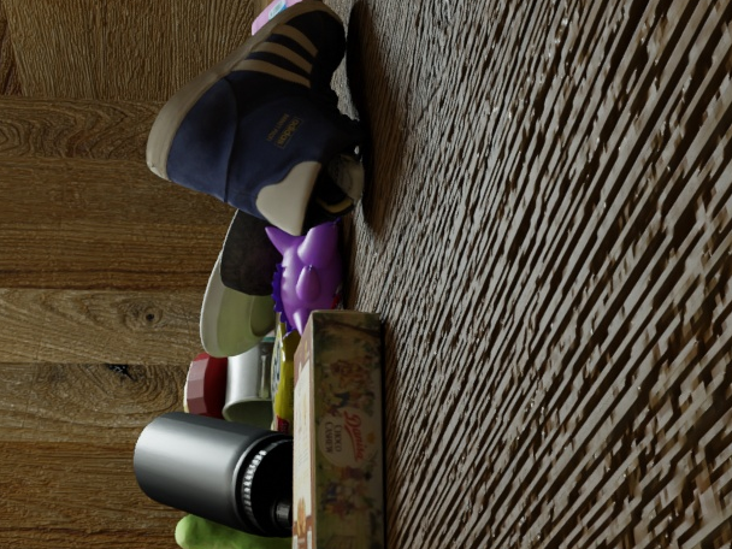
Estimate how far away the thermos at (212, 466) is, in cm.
92.9
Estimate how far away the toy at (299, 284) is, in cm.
81.5
